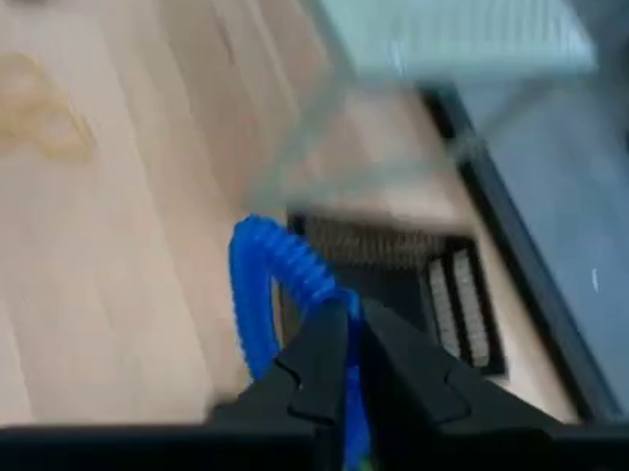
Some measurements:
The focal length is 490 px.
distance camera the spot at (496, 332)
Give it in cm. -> 34.2
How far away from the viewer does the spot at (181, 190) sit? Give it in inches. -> 13.1
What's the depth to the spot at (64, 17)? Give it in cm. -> 34.2
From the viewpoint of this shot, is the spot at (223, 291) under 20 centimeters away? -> no
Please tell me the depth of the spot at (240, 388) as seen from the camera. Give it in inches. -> 11.8
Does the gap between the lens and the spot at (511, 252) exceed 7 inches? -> yes
